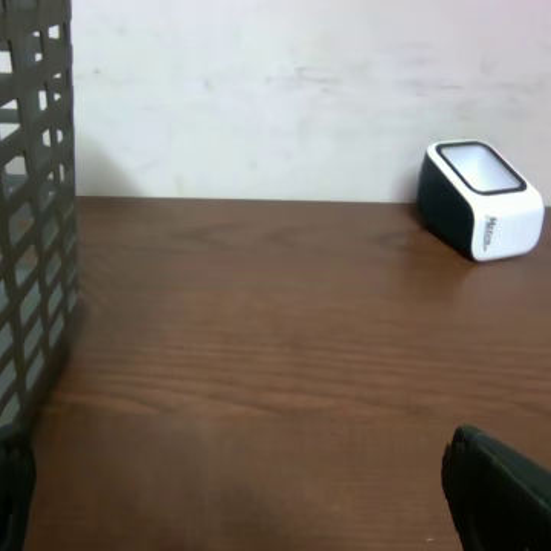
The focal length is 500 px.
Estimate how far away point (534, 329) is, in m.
0.403
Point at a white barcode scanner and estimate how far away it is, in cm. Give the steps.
Location: (479, 204)
Opposite edges: (426, 157), (528, 251)
Size in pixels = √((528 - 426)² + (251 - 157)²) = 139 px
Actual size ≈ 14.0 cm
Depth = focal length · actual size / size in pixels = 500 · 14.0 / 139 = 50.4 cm
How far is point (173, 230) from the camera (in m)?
0.537
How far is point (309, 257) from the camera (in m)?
0.495
